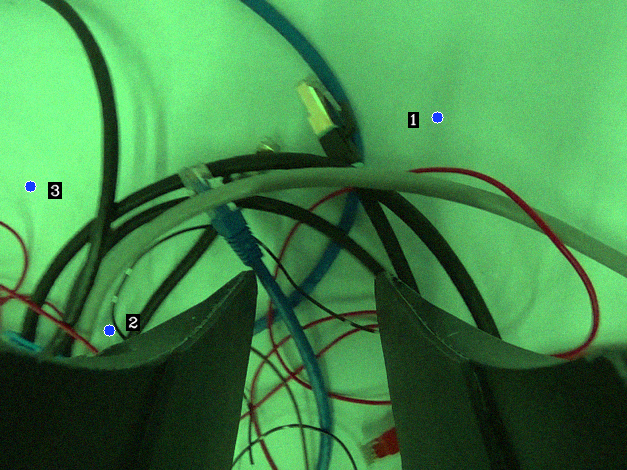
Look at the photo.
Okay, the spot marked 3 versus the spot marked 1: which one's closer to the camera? I'd say the spot marked 1.
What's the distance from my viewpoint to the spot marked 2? Close to 20.0 cm.
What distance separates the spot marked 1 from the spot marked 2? Around 19.1 cm, point to point.
